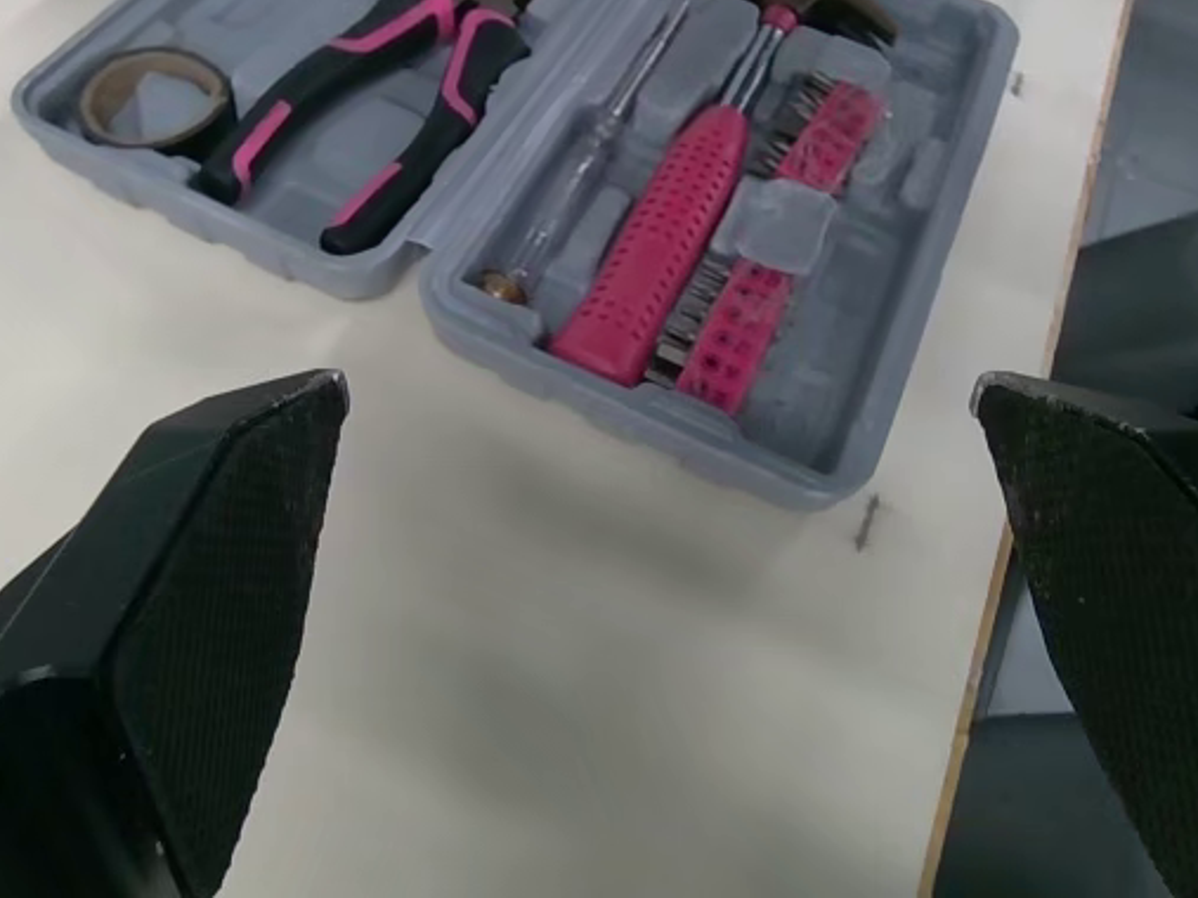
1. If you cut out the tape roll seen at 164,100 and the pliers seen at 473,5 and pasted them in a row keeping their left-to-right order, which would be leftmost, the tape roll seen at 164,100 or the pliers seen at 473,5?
The tape roll
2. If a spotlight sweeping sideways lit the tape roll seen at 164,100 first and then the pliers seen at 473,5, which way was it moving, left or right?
Right
